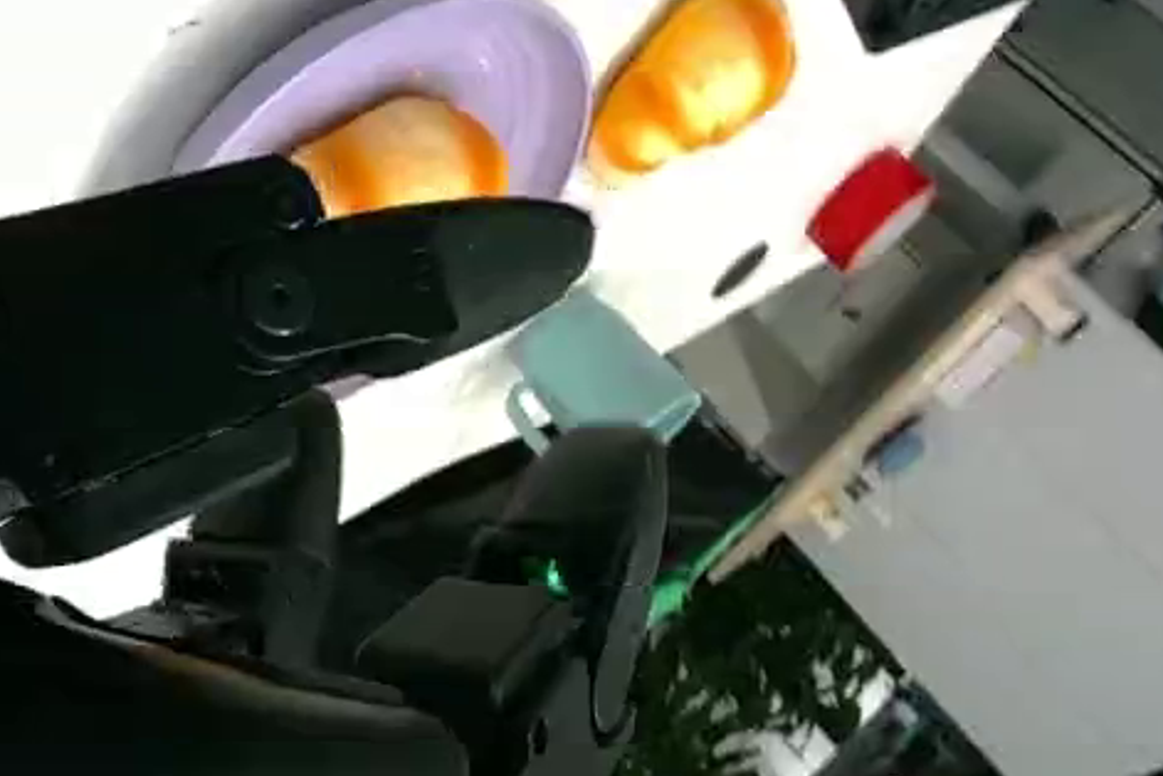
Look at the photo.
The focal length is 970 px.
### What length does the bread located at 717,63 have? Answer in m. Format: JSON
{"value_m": 0.098}

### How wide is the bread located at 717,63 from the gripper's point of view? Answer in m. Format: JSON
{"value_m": 0.056}

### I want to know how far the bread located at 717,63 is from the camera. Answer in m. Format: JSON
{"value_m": 0.394}

